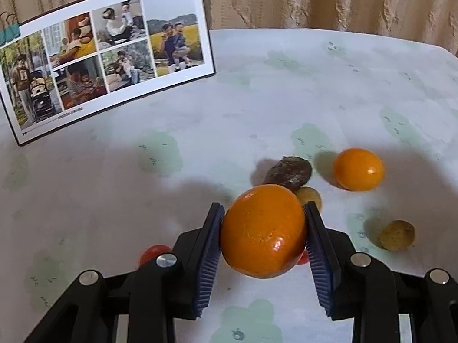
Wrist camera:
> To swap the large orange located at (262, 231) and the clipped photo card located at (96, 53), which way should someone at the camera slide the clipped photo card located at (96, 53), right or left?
right
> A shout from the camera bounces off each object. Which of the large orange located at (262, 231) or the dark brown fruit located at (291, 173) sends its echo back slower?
the dark brown fruit
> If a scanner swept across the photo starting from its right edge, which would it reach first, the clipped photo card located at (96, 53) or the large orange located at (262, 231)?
the large orange
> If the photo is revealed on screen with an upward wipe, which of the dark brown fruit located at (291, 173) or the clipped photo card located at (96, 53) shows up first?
the dark brown fruit
